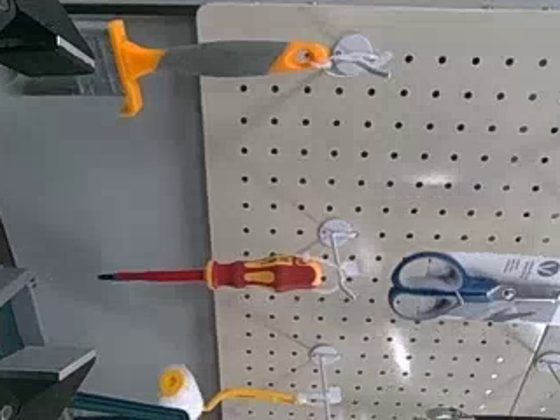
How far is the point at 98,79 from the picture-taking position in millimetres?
268

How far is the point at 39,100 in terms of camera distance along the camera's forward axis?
1.268 feet

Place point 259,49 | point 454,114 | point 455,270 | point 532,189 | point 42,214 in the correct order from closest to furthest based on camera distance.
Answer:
1. point 259,49
2. point 455,270
3. point 454,114
4. point 532,189
5. point 42,214

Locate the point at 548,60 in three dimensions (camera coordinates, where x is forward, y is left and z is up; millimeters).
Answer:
(324, -230, 128)

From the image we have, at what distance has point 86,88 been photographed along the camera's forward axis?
0.887 feet

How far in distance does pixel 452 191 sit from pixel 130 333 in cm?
44.3

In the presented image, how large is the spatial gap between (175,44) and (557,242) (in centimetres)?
43.7

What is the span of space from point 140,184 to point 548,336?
0.514 metres

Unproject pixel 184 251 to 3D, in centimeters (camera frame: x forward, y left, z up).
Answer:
(45.5, 11.4, -5.0)

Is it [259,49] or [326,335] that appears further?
[326,335]

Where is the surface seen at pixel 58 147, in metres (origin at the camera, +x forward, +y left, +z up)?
(0.406, 0.238, 0.067)

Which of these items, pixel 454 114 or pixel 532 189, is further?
pixel 532 189

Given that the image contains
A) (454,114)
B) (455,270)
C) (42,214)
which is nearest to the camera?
(455,270)

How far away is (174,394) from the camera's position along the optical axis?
37.9 centimetres

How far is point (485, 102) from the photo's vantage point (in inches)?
13.44

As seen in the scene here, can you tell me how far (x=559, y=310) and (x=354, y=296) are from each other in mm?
186

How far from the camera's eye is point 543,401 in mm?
504

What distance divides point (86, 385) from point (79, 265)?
0.727ft

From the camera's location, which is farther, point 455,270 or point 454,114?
point 454,114

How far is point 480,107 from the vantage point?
344 mm

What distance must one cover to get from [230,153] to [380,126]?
0.145m

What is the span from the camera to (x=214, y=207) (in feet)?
1.306

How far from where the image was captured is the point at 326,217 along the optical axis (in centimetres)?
39.7
